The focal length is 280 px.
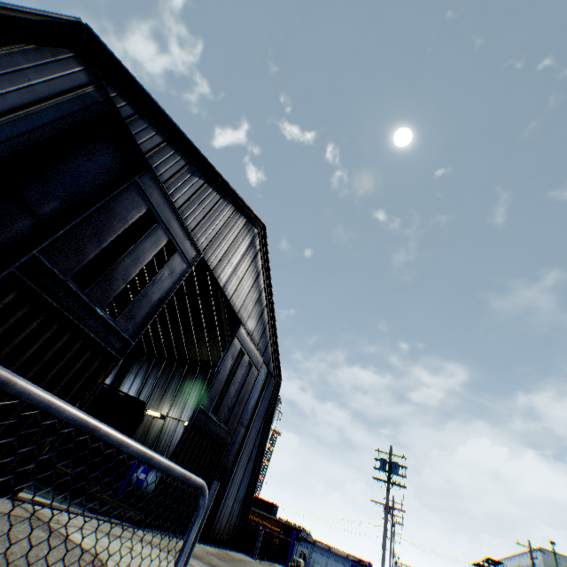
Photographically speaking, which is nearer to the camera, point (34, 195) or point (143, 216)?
point (34, 195)

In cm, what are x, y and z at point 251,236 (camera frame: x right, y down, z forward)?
(-219, -321, 1919)

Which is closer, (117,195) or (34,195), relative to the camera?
(34,195)

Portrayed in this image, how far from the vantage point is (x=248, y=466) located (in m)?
20.1

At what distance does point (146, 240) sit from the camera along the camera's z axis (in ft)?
37.5

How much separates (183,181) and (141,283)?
17299 mm

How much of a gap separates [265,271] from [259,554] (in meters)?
25.4

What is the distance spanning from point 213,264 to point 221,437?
10.2 metres

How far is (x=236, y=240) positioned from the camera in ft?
57.6

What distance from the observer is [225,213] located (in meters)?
16.5

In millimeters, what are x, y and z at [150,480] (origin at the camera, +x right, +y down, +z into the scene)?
(-9083, 13428, 19312)

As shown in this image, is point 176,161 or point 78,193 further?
point 176,161

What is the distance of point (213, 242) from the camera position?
15.6 meters

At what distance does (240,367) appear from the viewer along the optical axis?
18281 millimetres

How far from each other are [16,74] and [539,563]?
54.3 m

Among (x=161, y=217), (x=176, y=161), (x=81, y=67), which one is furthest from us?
(x=176, y=161)

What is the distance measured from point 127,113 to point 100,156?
1949 millimetres

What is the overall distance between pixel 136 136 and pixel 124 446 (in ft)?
40.8

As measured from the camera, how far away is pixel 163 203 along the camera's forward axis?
1214 centimetres

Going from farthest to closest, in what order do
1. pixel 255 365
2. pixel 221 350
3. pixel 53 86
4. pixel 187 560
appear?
pixel 221 350 > pixel 255 365 > pixel 53 86 > pixel 187 560

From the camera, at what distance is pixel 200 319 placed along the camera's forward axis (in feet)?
83.9

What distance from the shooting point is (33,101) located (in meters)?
8.02

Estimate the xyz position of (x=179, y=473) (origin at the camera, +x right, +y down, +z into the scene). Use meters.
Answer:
(-0.78, 1.42, 2.12)
